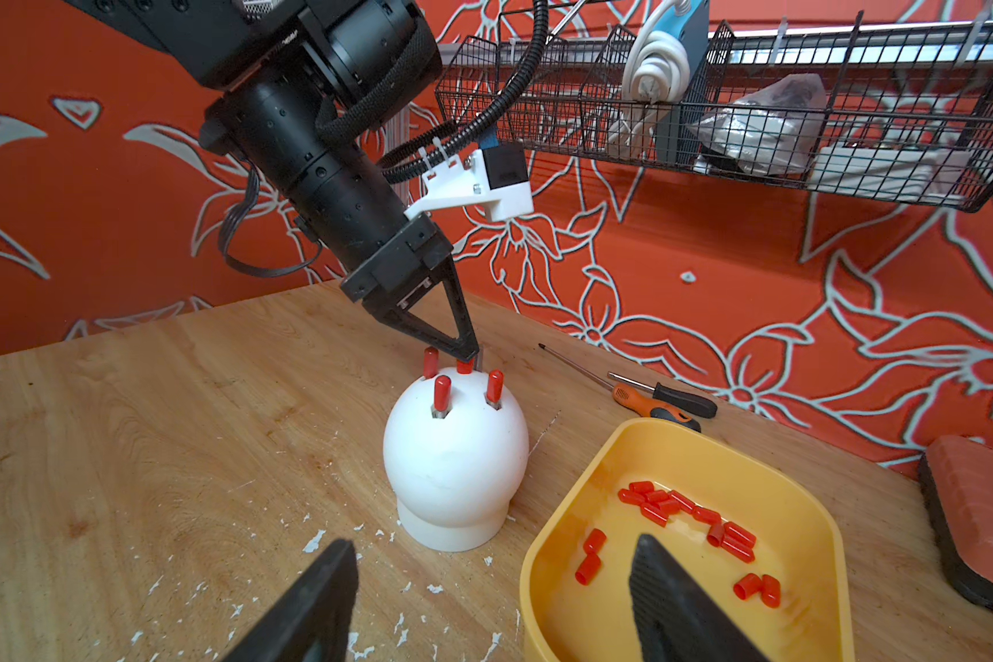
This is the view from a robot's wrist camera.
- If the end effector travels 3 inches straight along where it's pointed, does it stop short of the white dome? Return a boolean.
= True
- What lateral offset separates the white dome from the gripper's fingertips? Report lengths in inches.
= 1.1 to the left
